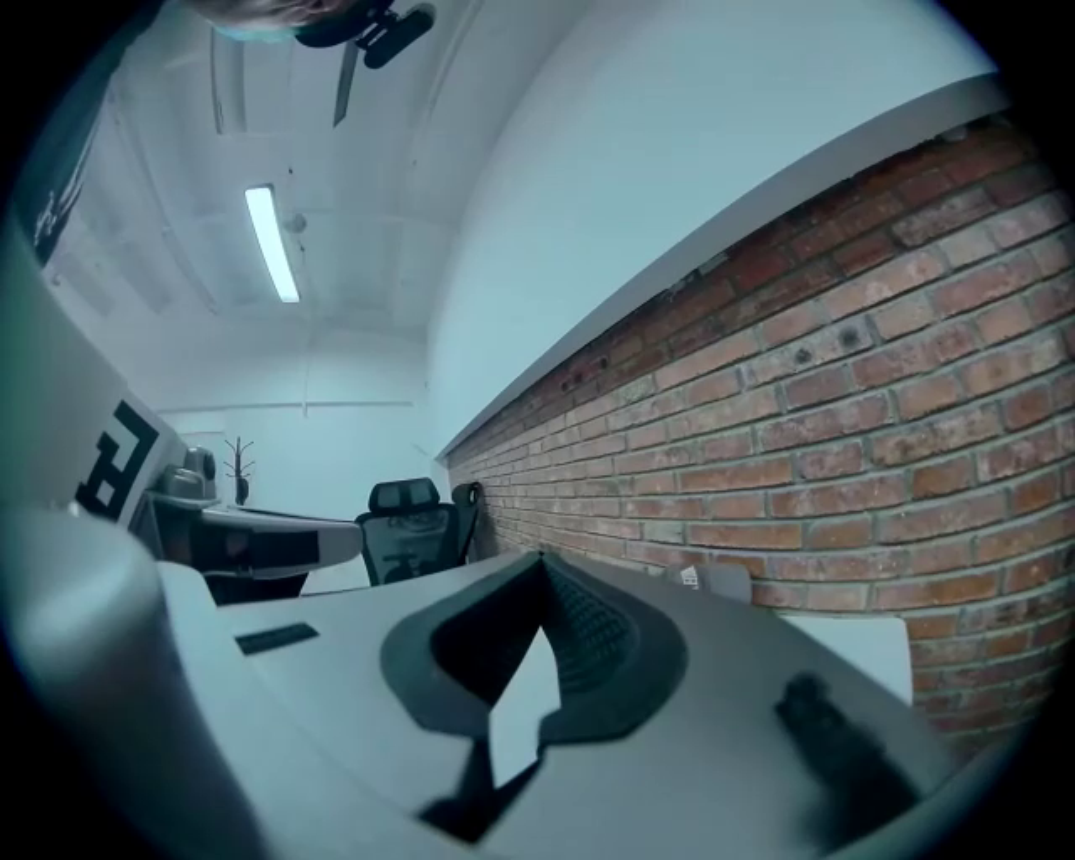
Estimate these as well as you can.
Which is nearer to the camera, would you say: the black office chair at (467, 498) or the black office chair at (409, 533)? black office chair at (409, 533)
